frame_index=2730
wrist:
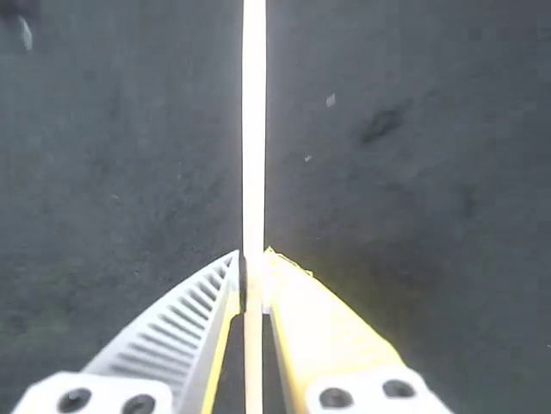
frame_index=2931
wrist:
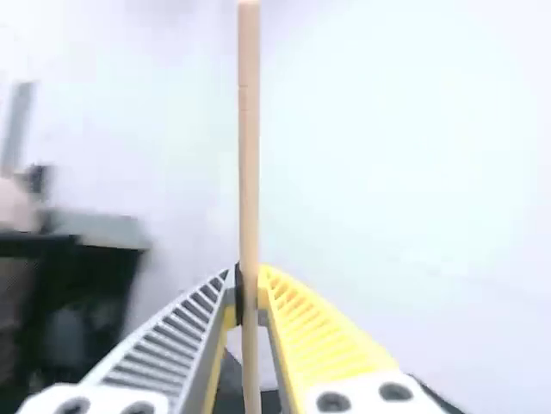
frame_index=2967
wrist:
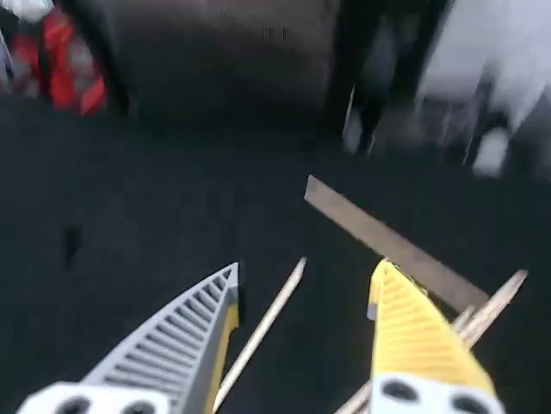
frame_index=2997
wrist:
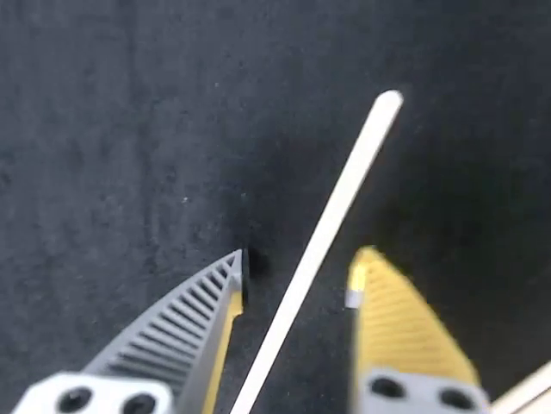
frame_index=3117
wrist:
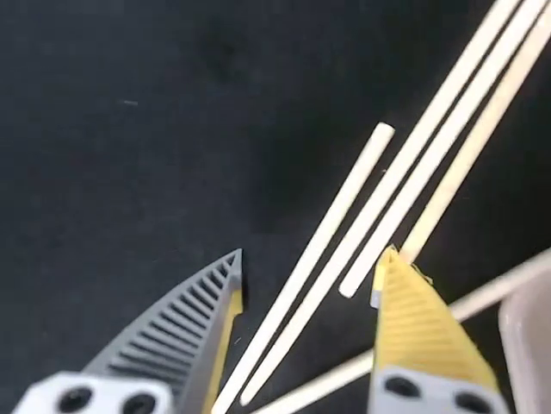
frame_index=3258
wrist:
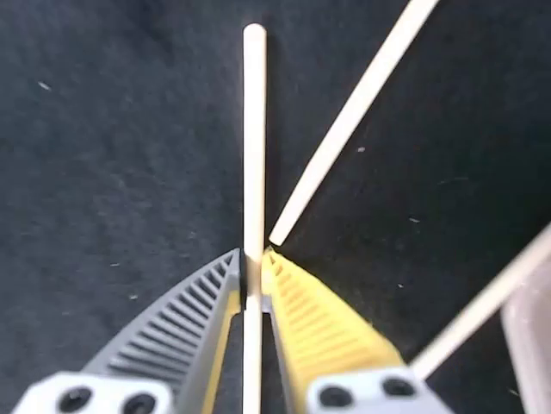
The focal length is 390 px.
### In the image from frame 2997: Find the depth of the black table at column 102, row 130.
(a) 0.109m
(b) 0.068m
(a) 0.109m

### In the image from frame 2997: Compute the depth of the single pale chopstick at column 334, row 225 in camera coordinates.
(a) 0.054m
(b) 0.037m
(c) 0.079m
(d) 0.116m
(d) 0.116m

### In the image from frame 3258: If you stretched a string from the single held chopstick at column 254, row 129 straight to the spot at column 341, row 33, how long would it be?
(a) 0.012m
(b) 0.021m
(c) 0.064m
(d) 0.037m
(d) 0.037m

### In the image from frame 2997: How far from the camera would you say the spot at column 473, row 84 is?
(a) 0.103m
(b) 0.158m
(a) 0.103m

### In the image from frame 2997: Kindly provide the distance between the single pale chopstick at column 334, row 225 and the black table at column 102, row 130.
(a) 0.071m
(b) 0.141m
(a) 0.071m

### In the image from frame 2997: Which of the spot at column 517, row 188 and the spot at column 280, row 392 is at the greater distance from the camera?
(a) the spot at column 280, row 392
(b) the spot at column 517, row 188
(a) the spot at column 280, row 392

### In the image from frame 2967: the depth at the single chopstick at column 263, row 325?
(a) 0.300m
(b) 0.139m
(a) 0.300m

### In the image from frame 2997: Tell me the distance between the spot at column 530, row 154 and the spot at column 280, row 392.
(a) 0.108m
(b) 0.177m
(a) 0.108m

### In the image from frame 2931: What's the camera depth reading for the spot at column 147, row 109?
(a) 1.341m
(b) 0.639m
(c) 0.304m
(a) 1.341m

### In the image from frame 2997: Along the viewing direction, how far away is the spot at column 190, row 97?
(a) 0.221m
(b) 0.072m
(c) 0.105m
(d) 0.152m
(c) 0.105m

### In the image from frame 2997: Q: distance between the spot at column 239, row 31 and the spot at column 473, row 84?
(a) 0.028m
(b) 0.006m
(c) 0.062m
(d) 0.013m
(c) 0.062m

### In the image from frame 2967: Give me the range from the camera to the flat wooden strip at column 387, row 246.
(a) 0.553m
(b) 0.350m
(b) 0.350m

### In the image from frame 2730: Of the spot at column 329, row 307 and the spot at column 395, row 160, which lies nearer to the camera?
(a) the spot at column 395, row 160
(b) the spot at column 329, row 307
(b) the spot at column 329, row 307

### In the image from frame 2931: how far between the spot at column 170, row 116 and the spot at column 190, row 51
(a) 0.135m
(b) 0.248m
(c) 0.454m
(b) 0.248m

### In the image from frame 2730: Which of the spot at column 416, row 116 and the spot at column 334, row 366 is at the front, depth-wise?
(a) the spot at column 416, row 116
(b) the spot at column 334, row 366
(b) the spot at column 334, row 366

